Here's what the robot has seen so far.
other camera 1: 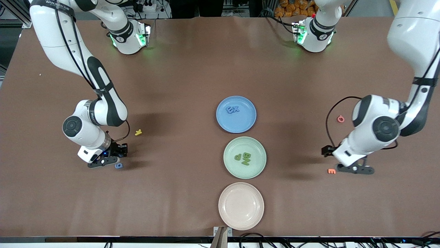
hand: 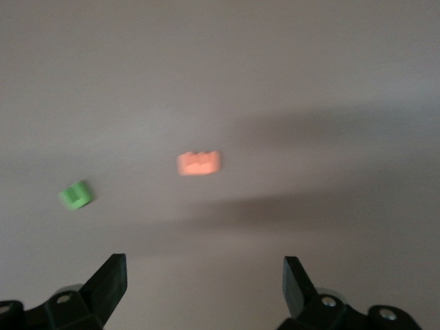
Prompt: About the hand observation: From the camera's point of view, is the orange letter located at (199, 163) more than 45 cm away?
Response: no

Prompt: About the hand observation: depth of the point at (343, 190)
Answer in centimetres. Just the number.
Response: 25.2

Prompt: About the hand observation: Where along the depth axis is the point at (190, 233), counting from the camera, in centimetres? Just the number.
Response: 27.2

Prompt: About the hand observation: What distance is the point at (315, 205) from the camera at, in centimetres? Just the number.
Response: 25.7

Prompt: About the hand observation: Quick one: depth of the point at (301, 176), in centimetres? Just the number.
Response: 25.4

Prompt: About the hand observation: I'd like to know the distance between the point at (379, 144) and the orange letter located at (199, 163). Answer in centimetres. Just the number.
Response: 16.8

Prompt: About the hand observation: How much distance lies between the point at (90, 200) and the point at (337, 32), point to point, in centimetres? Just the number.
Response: 28.8

